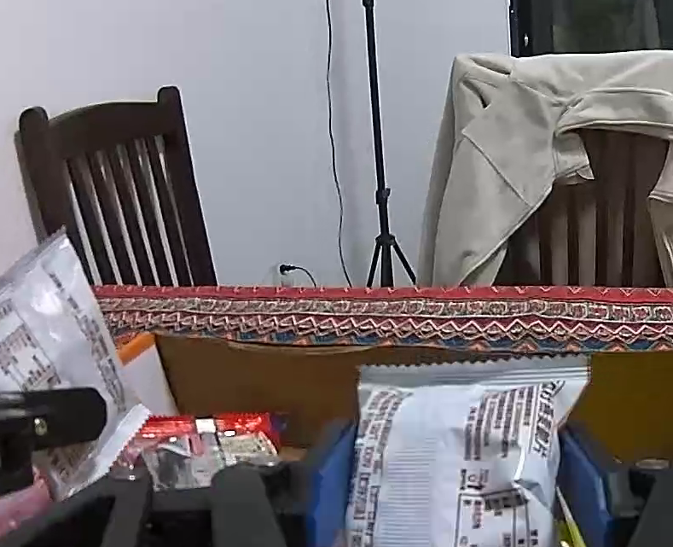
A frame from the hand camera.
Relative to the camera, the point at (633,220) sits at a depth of 101 cm.
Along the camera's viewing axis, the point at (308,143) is 167 cm out.
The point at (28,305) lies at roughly 19 cm from the camera.
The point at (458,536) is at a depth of 11 cm.
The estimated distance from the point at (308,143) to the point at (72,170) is 85 cm.
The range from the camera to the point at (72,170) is 91 cm.
